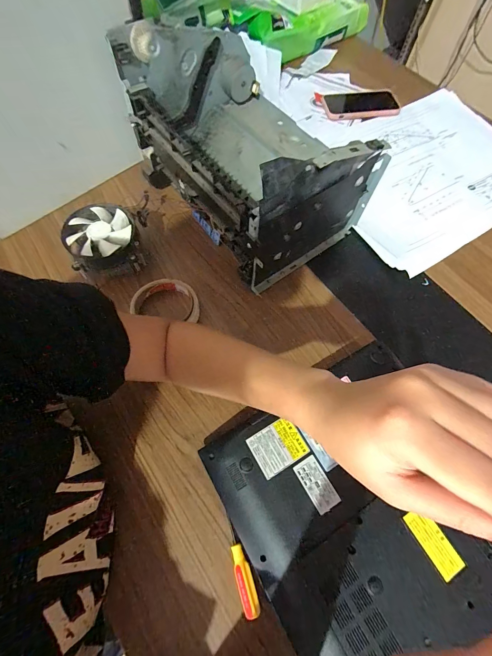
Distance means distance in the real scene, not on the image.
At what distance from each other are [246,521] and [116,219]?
0.400 meters

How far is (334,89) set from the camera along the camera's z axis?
65.7 cm

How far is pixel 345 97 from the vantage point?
2.087 ft

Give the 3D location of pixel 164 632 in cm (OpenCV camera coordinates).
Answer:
(-7.8, 29.1, 28.4)

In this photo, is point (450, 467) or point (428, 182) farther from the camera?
point (428, 182)

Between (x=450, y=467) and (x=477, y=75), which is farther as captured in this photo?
(x=477, y=75)

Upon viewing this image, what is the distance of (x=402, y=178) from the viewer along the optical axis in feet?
1.743

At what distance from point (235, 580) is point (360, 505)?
0.144 m

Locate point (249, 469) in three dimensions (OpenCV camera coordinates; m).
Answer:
(0.003, 0.148, 0.311)

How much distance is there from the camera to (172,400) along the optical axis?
36.9 cm

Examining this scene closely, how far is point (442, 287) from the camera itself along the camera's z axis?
460 mm

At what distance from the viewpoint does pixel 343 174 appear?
346mm

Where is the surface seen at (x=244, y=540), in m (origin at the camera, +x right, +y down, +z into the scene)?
(-0.001, 0.214, 0.298)

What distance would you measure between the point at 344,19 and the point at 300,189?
72.6 cm

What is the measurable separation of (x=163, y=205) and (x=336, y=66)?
0.569 meters

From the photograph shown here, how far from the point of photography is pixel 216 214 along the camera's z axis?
38.5 centimetres

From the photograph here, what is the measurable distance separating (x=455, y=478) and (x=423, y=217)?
19.94 inches

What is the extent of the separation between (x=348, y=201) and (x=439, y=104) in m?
0.470

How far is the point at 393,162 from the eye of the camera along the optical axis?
21.80 inches

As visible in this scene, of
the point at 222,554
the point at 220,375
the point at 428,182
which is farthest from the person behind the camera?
the point at 428,182

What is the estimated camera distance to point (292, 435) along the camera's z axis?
32.6 cm

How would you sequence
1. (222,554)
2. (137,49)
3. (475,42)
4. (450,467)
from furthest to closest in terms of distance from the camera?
(475,42), (137,49), (222,554), (450,467)

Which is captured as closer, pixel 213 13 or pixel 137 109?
pixel 137 109
